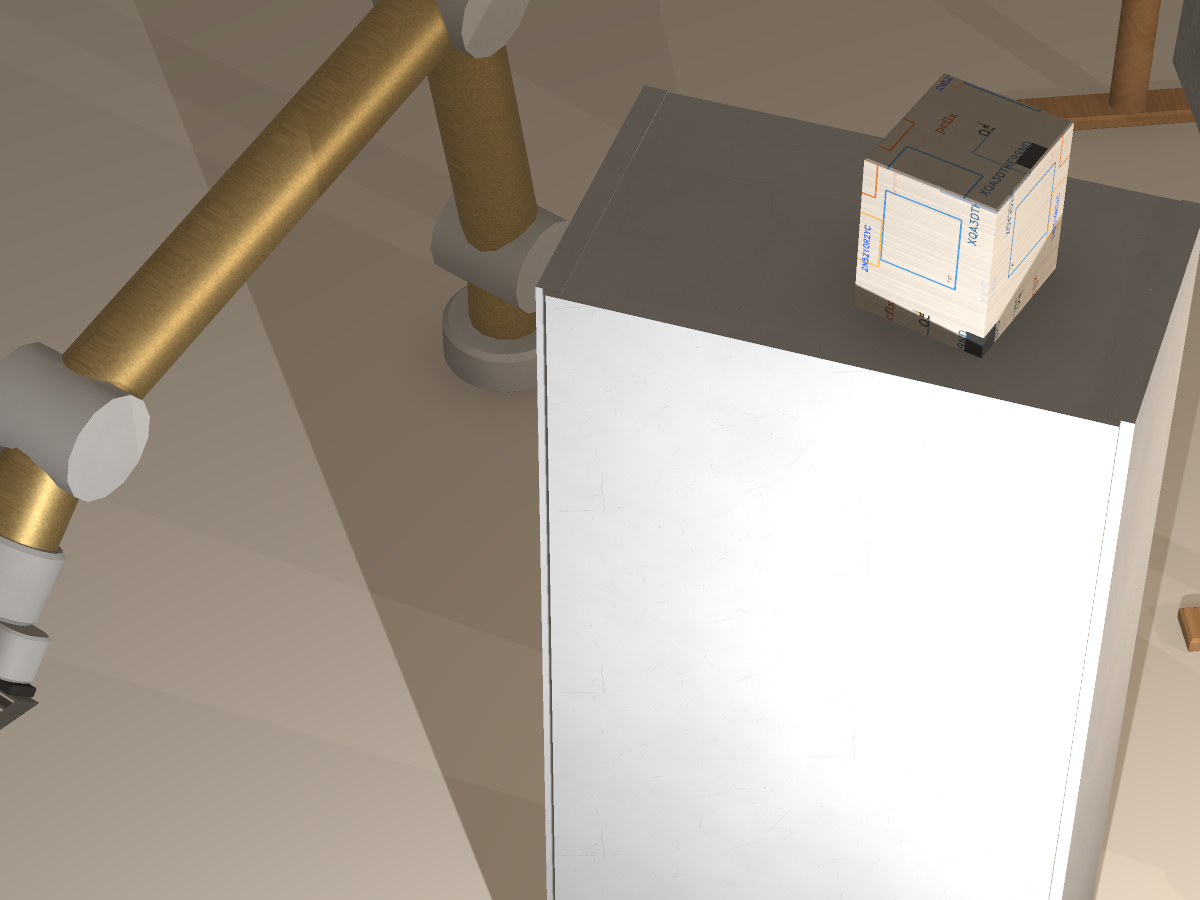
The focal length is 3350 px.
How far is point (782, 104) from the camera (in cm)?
249.3
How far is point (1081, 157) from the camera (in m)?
2.45
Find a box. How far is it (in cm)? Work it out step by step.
Pixel: (961, 214)
Opposite edges: (915, 330), (1004, 96)
Apparent size = sqrt((1004 - 915)^2 + (330 - 96)^2) = 250 px
Real size ≈ 10.8 cm
Distance = focal length * real size / apparent size = 3350 * 10.8 / 250 = 144.7 cm
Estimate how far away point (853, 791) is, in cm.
164.5
